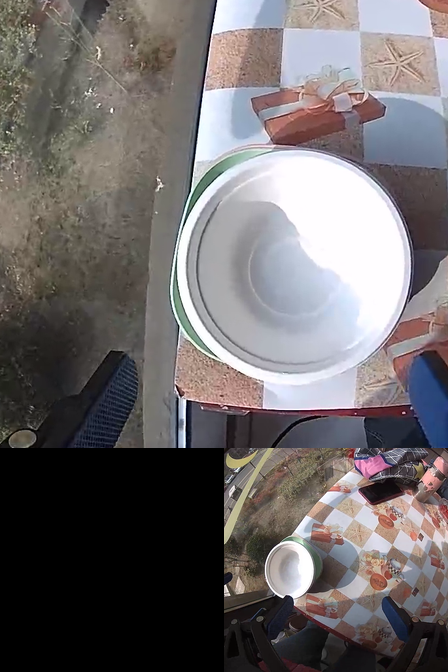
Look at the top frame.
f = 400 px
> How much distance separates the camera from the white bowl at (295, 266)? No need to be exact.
Approx. 0.25 m.
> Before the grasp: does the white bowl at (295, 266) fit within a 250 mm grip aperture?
Yes.
